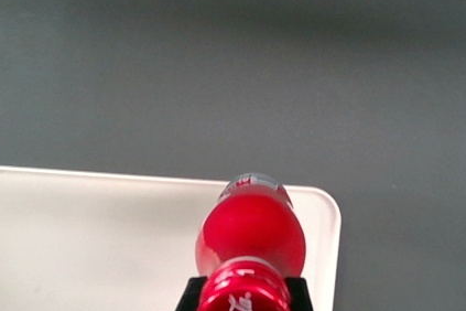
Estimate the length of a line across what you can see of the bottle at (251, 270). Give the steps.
Actual size ≈ 4.2 cm
Edge pixels: (197, 270), (302, 270)
Size in pixels = 302 − 197 = 105 px
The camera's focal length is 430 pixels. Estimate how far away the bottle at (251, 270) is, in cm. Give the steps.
Depth = focal length × actual size / size in pixels = 430 × 4.2 / 105 = 17.2 cm
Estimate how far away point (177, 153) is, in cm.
43.4
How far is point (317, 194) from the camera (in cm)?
45.0
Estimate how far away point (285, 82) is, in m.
0.435
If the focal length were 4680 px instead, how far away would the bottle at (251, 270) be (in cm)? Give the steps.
Depth = focal length × actual size / size in pixels = 4680 × 4.2 / 105 = 187.2 cm
